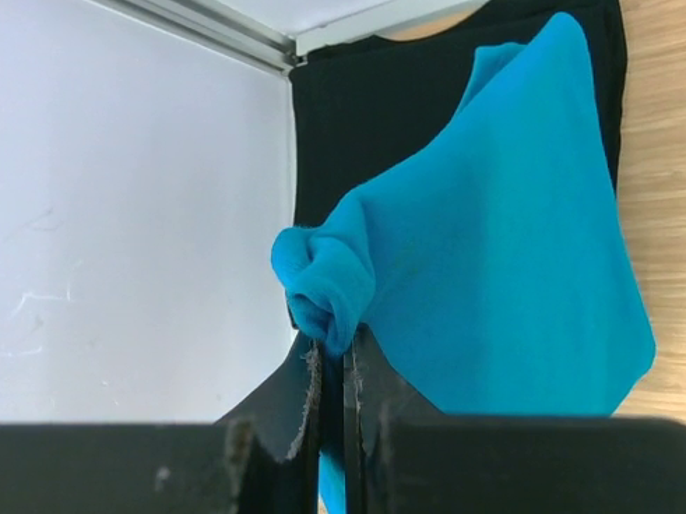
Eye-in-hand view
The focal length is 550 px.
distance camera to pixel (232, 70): 51.2 cm
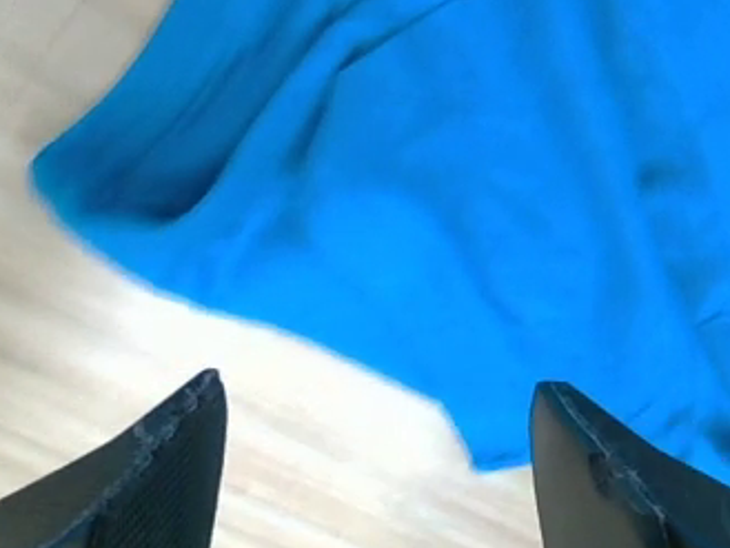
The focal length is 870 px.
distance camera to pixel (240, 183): 28.4 cm
